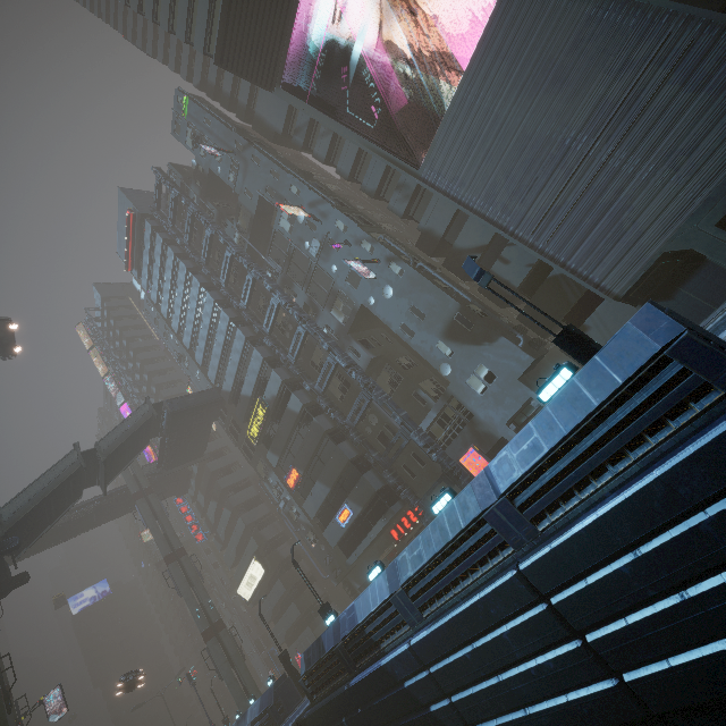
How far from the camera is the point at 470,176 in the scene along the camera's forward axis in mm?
18891

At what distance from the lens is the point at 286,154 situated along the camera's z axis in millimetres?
42406

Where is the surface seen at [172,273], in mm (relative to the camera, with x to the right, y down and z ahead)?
(-21494, -10073, 41062)

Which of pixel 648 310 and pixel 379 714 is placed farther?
pixel 379 714

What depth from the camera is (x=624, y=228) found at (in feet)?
49.9

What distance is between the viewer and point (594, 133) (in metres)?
15.2

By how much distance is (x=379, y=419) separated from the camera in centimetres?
2856

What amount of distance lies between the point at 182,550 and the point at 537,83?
5143cm

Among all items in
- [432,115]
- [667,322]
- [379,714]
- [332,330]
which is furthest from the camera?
[432,115]

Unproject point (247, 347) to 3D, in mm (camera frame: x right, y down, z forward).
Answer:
(-10834, -1441, 34156)

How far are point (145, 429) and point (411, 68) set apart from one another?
4583cm

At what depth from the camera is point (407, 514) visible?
28.3 metres

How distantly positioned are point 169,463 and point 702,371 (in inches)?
1853

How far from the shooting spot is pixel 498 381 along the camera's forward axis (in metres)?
21.6

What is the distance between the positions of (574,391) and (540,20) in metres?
17.3

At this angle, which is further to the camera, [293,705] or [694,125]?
[293,705]

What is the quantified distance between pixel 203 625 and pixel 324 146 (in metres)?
47.1

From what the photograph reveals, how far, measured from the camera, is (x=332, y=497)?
30.0 metres

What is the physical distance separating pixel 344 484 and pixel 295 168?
91.2 feet

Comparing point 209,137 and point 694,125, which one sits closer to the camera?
point 694,125

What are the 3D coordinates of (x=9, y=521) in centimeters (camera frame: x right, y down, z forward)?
(-2423, 1085, 2489)

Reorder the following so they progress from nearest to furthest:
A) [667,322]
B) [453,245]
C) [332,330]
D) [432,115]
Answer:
[667,322]
[453,245]
[332,330]
[432,115]

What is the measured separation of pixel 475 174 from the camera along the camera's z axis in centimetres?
1869
